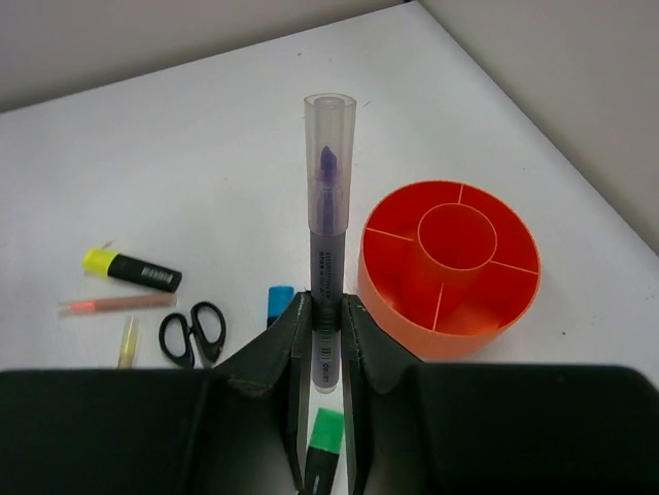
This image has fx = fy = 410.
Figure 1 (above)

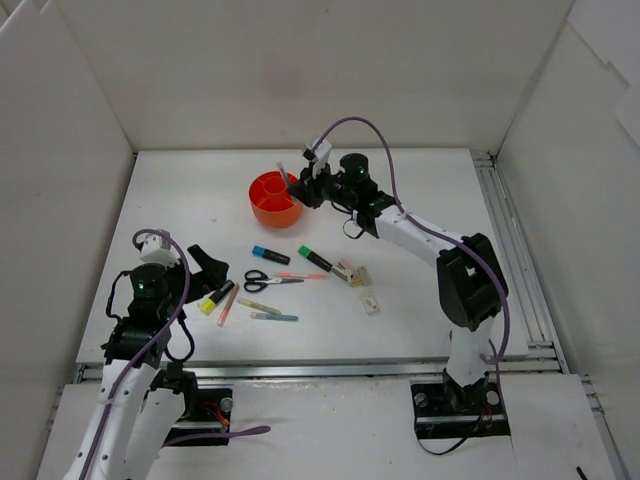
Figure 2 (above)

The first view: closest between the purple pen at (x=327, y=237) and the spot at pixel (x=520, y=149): the purple pen at (x=327, y=237)
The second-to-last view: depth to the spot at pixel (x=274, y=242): 45 centimetres
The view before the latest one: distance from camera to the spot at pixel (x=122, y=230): 46 centimetres
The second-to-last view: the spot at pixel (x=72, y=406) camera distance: 3 centimetres
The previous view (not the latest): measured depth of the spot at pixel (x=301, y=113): 55 centimetres
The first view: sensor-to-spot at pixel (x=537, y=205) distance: 47 centimetres
